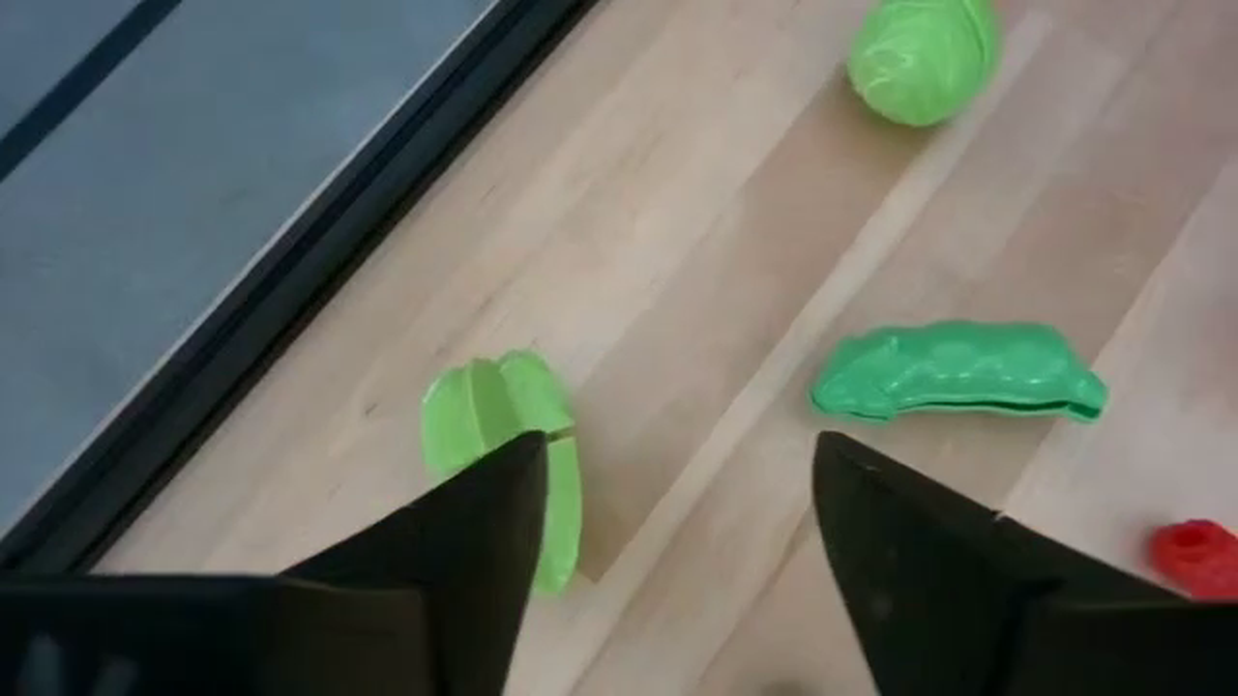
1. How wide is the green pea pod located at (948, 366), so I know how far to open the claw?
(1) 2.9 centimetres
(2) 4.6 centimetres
1
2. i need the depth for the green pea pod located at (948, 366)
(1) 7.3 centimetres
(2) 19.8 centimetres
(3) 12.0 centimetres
2
